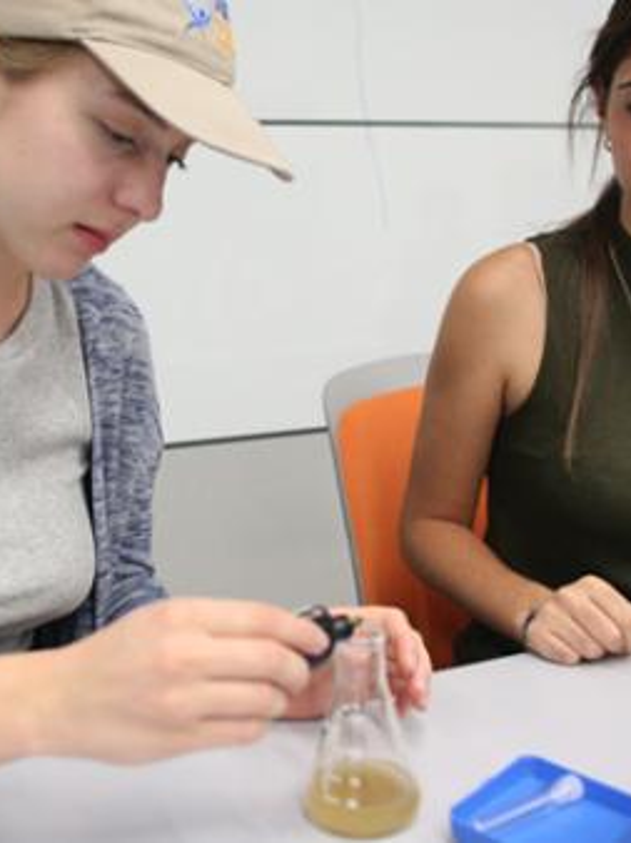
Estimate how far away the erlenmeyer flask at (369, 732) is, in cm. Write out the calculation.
Edge pixels: (382, 633), (340, 837)
Actual size ≈ 13.9 cm
Apparent size = √((382 - 340)² + (837 - 633)²) = 208 px
Focal length ≈ 1040 px
Distance = focal length · actual size / apparent size = 1040 · 13.9 / 208 = 69.5 cm
